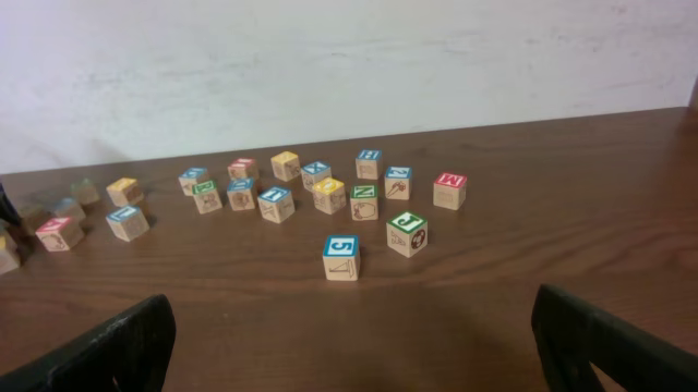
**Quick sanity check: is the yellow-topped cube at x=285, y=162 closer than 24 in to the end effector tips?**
Yes

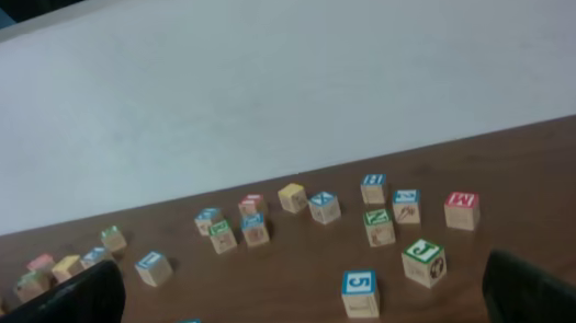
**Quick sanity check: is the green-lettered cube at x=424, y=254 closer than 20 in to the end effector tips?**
Yes

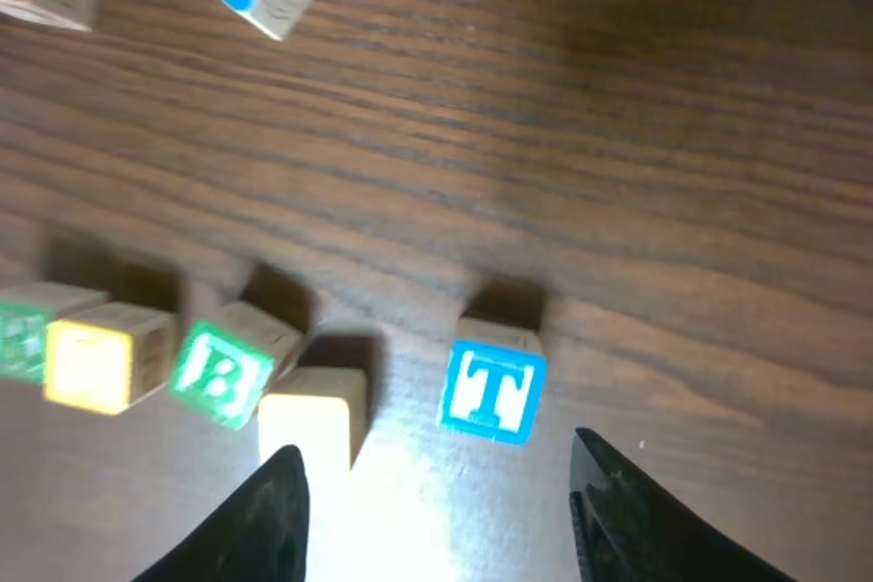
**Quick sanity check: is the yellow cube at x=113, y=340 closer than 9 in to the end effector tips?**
Yes

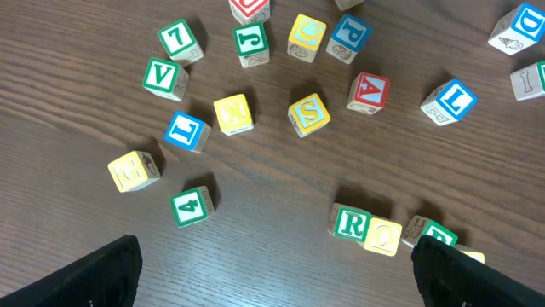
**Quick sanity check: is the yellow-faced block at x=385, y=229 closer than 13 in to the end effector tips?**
Yes

